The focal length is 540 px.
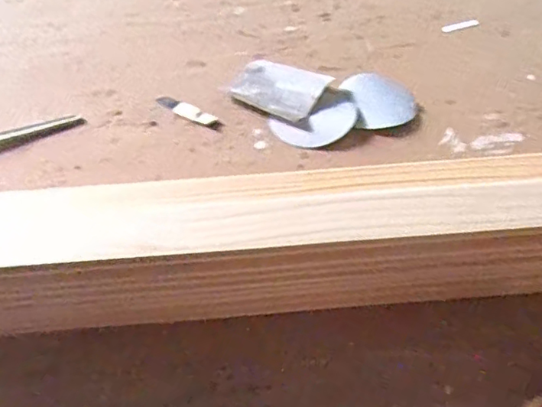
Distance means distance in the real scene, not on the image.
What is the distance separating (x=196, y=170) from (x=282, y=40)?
318 mm

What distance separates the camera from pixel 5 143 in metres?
0.721

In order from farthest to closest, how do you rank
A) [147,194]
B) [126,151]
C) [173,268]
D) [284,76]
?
[284,76] > [126,151] > [147,194] > [173,268]

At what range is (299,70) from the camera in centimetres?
80.0

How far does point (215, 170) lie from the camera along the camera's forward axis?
69.4 cm

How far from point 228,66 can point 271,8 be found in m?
0.200

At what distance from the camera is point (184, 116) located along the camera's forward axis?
0.754 meters

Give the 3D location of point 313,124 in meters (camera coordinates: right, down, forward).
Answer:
(0.058, -0.108, 0.737)

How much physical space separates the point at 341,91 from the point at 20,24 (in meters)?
0.571

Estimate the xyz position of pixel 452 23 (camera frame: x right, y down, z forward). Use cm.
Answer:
(30.6, -30.3, 89.9)

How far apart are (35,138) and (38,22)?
1.038 feet

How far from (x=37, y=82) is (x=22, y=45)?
4.38 inches

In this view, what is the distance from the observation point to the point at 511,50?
2.830ft

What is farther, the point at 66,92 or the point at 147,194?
the point at 66,92

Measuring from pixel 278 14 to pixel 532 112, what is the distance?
453 millimetres

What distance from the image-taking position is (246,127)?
0.739 m

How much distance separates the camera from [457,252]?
480mm

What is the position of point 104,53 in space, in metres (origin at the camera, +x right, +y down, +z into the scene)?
(-0.264, -0.237, 0.861)

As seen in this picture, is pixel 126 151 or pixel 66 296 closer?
pixel 66 296

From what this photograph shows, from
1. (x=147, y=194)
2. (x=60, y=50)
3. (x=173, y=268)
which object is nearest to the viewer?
(x=173, y=268)

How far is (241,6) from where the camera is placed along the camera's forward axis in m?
0.959

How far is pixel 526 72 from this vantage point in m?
0.815

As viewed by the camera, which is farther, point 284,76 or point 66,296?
point 284,76
